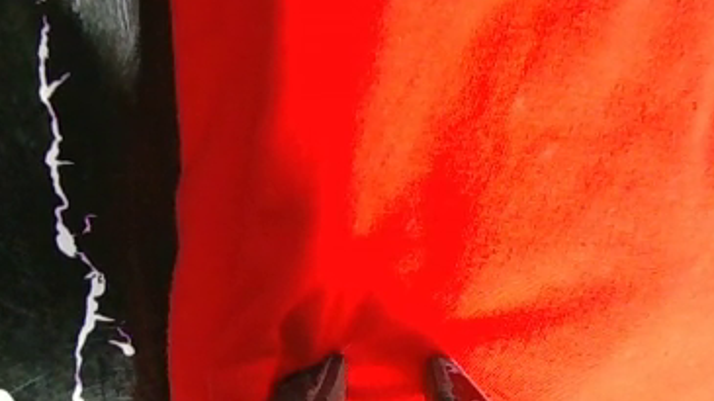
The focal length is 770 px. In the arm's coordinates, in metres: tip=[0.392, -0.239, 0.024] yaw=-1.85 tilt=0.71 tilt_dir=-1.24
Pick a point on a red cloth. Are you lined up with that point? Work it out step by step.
Red cloth: pixel (568, 94)
Where the gripper would land if lowered vertically: (355, 359)
Gap right in the picture ~ 0.053 m
Gap up in the picture ~ 0.046 m
Picture right, in the arm's axes = (cos(yaw), sin(yaw)) = (cos(-1.85), sin(-1.85)) = (-0.276, -0.961)
Picture up, in the arm's axes = (-sin(yaw), cos(yaw)) = (0.961, -0.276)
Move = gap right * picture right + gap up * picture up = 0.053 * (-0.276, -0.961) + 0.046 * (0.961, -0.276) = (0.030, -0.064) m
Target = tip + move = (0.392, -0.239) + (0.030, -0.064) = (0.422, -0.303) m
Distance to move = sqrt(0.030**2 + (-0.064)**2) = 0.071 m
Lined up (within 0.02 m)? 0.071 >= 0.02, so no
